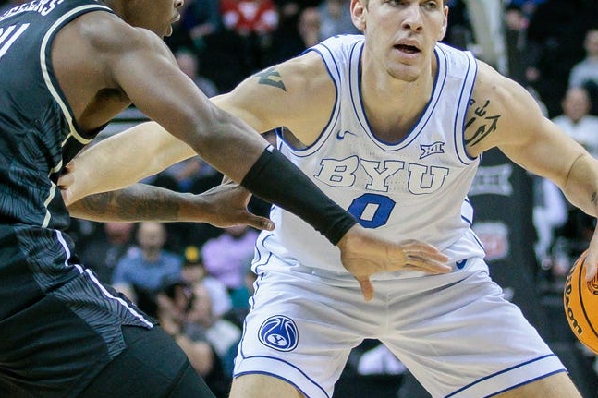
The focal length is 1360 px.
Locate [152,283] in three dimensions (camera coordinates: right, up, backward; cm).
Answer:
(-118, -68, -1097)

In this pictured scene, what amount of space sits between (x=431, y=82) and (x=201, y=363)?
4747mm

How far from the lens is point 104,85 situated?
154 inches

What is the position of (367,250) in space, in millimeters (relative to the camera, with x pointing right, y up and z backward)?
(195, -147, -3885)

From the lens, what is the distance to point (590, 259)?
477cm

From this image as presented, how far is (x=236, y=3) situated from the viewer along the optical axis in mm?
14500

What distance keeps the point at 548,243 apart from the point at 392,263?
8.46 metres

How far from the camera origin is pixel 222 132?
12.6ft

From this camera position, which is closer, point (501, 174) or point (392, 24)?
point (392, 24)

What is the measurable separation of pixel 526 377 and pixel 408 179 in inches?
33.0

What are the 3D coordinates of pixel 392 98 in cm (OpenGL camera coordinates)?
(35, 38, -509)

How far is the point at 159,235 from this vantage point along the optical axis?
437 inches

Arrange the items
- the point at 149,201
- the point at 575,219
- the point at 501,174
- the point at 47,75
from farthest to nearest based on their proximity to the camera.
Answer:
the point at 575,219 → the point at 501,174 → the point at 149,201 → the point at 47,75

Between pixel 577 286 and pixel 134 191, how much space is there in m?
1.64

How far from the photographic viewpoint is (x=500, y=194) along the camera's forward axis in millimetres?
9443

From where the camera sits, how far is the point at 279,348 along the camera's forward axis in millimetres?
4986

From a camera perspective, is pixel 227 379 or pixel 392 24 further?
pixel 227 379

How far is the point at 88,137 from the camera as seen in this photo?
408 cm

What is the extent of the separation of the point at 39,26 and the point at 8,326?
0.88 m

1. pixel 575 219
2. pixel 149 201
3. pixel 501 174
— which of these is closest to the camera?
pixel 149 201

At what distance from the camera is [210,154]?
384 centimetres

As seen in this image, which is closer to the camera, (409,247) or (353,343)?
(409,247)

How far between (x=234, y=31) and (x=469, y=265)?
9.15 metres
